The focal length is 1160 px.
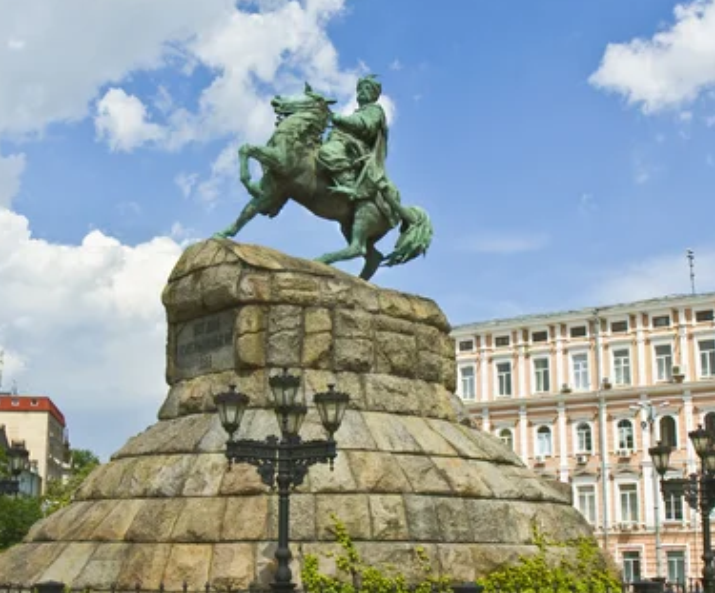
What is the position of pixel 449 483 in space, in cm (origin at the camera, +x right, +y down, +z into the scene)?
(120, 245, 1520)

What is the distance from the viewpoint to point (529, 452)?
64218 millimetres

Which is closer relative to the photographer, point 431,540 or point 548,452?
point 431,540

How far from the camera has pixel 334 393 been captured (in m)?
13.0

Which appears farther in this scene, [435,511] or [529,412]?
[529,412]

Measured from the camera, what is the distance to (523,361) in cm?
6542

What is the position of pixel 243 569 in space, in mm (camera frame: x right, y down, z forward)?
(-1306, 3113, 13190)

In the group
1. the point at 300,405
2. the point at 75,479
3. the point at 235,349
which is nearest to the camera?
the point at 300,405

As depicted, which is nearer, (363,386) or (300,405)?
(300,405)

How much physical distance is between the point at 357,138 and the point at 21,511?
43.3 metres

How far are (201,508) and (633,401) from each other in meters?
49.7

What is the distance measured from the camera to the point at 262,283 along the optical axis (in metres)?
16.1

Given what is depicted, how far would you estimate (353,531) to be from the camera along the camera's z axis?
1390 centimetres

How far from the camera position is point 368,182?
60.1 ft

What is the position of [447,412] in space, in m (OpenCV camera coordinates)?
(1.35, 1.76, 17.55)

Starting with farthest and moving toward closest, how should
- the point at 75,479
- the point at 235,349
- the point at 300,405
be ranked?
1. the point at 75,479
2. the point at 235,349
3. the point at 300,405

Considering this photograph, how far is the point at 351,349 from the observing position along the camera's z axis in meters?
16.5

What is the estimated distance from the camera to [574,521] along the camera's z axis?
16.6 m

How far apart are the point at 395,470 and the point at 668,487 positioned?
23.9 feet

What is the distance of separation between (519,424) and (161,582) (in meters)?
53.0

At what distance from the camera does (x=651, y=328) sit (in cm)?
6178

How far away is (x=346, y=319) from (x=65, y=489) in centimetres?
4386

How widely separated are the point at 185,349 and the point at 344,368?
97.8 inches
